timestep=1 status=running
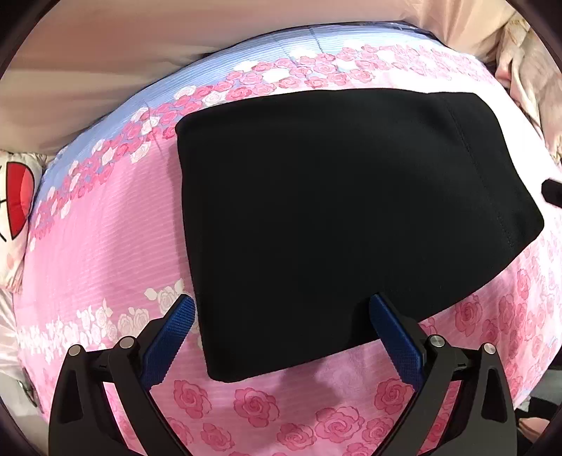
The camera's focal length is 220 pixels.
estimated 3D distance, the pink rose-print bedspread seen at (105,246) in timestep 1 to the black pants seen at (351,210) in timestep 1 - 25.7 centimeters
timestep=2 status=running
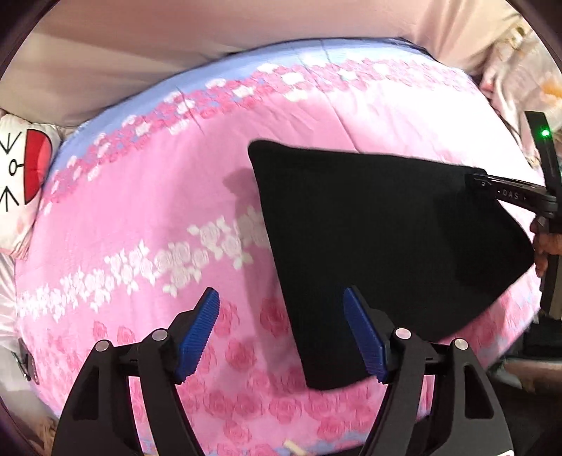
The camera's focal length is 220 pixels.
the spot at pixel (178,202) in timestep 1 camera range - 19.2 centimeters
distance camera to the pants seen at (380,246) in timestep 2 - 19.2 centimeters
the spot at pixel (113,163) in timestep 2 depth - 28.0 centimeters
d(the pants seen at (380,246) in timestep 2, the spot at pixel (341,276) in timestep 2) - 4.9 centimeters
